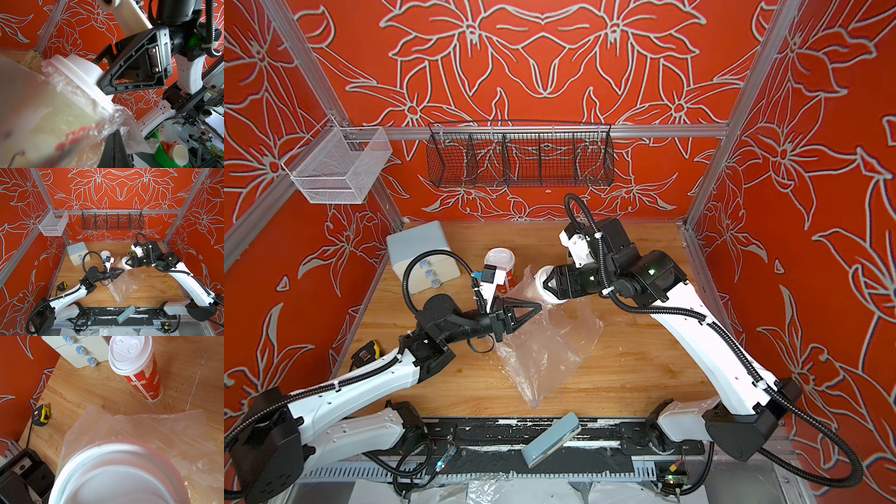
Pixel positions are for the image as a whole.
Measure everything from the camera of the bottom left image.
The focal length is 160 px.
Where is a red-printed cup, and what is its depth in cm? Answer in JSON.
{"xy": [139, 370], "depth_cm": 29.6}
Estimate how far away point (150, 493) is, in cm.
9.2
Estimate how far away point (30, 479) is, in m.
0.172
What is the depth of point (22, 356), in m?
0.620
